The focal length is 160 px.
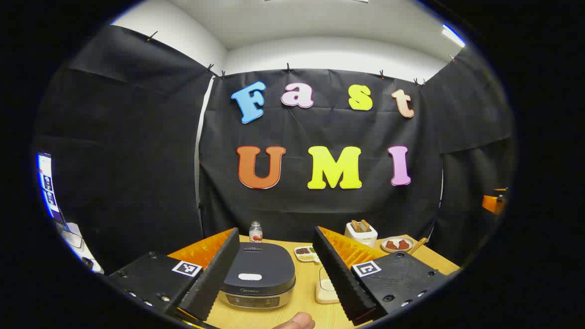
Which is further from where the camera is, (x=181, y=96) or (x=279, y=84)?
(x=279, y=84)

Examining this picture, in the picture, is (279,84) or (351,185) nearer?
(351,185)

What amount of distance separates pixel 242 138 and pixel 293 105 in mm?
435

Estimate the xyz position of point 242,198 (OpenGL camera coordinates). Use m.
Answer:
(-0.323, -0.255, -0.971)

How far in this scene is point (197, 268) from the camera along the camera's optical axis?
0.194ft

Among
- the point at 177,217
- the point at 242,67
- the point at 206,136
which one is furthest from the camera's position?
the point at 242,67

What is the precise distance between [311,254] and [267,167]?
64.1 cm

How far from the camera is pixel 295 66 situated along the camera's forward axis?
1064mm

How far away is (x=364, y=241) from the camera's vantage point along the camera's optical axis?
0.545 metres

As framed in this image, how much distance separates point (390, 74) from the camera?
39.79 inches

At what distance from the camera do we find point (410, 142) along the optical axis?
0.906 metres

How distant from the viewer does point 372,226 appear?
0.873 metres

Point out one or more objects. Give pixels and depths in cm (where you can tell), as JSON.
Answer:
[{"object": "cooker", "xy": [257, 276]}, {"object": "toaster", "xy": [361, 232], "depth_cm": 60.6}]

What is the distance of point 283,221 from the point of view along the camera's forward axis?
0.933 metres

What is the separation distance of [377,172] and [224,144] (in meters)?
1.048

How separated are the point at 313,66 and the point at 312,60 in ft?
0.379

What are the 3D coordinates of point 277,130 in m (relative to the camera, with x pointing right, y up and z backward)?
(-0.098, 0.259, -1.030)

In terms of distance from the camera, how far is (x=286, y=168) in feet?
3.251
